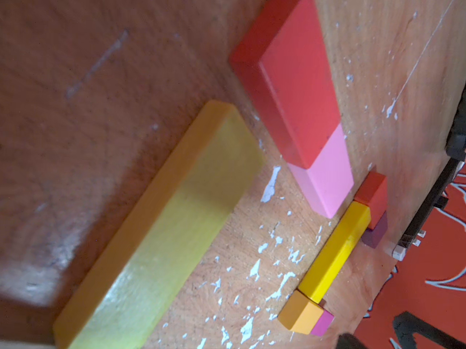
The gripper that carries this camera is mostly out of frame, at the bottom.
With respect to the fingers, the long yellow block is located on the left.
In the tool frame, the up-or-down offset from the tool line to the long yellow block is 4.5 cm up.
